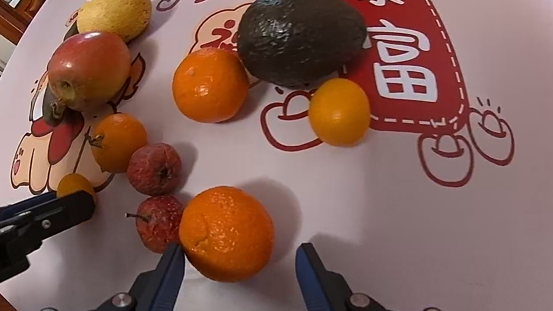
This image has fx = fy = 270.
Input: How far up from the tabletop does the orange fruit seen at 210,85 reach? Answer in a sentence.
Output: I'd say 4 cm.
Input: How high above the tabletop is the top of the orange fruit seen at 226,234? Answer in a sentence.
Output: Its top is 4 cm up.
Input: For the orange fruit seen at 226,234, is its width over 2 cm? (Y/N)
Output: Y
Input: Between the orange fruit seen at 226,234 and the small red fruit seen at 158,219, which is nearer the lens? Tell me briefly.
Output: The orange fruit.
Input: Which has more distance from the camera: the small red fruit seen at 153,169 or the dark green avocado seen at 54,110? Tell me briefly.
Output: The dark green avocado.
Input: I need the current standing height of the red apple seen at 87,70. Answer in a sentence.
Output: I'd say 6 cm.
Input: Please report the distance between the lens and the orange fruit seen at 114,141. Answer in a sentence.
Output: I'd say 15 cm.
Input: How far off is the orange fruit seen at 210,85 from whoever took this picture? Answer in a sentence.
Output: That's 13 cm.
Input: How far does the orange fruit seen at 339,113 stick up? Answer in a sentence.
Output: It stands 3 cm high.
